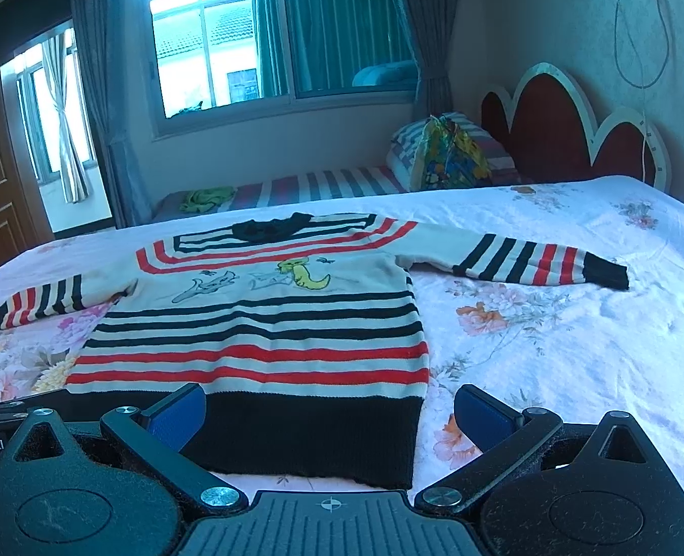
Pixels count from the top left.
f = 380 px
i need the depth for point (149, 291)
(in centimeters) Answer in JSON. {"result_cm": 52.6}
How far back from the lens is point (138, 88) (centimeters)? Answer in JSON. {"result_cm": 177.8}
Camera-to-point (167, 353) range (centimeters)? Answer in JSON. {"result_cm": 39.7}
